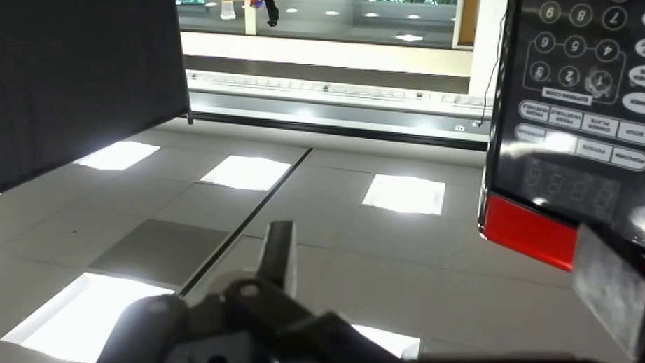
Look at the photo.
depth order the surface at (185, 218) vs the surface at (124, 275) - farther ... the surface at (185, 218)
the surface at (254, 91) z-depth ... 4.66 m
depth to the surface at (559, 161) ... 0.28 m
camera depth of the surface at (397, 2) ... 4.64 m
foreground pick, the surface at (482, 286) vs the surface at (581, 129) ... the surface at (581, 129)
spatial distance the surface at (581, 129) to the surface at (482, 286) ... 2.42 m
